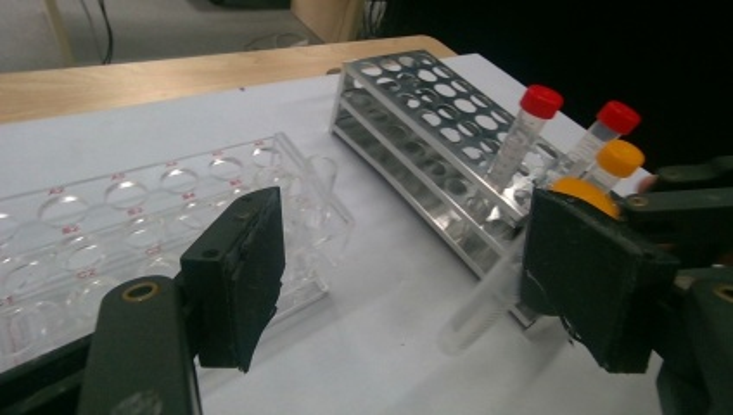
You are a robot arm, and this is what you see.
Q1. After a left-right mirror of this image, would the orange cap at x=619, y=158 sit in the right or left half?
A1. left

Q2. Would the orange cap at x=619, y=158 be left of centre in a horizontally flipped copy of this image?
A2. yes

